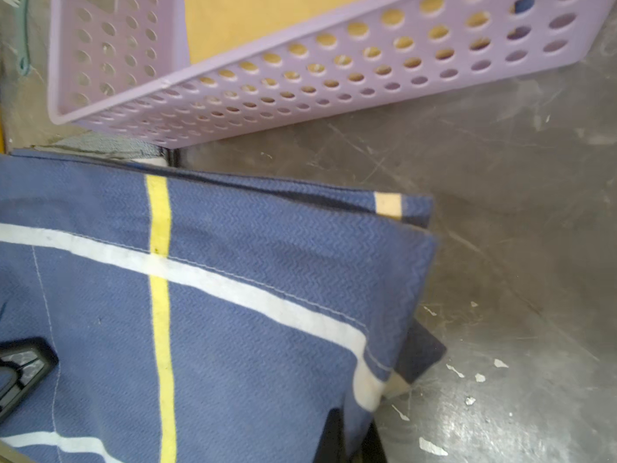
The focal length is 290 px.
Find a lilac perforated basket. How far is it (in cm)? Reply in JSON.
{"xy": [395, 47], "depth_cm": 13.2}
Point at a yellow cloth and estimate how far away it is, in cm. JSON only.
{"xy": [227, 20], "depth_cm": 22.8}
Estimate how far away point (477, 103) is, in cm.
16.5
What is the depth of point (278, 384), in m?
0.103
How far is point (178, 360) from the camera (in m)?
0.126
